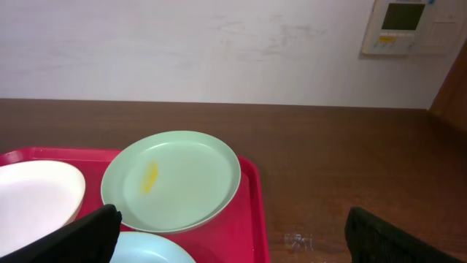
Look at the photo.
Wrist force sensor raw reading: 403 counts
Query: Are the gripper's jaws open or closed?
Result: open
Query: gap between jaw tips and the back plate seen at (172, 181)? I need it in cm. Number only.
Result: 26.5
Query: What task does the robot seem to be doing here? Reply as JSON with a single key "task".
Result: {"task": "handling or cleaning plates on a table"}
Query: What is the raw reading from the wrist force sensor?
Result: The wrist force sensor reads 403 counts.
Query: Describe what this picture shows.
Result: A gripper's dark jaws reach toward a brown table holding a red tray with white, pale green and light blue plates, with a pale wall and a wall-mounted panel behind.
